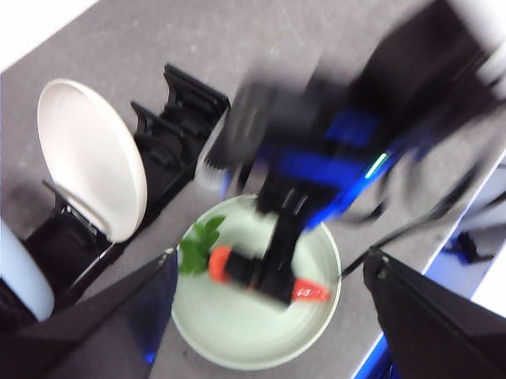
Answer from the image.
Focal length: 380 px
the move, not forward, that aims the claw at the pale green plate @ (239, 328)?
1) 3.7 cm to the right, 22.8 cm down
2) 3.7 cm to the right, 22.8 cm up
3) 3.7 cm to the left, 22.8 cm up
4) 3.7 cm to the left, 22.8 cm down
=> 4
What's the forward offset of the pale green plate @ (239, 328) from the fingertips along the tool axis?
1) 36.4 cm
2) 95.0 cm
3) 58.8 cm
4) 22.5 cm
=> 4
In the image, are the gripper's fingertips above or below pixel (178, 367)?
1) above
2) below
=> 1
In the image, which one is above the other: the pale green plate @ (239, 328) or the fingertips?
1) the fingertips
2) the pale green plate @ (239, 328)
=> 1
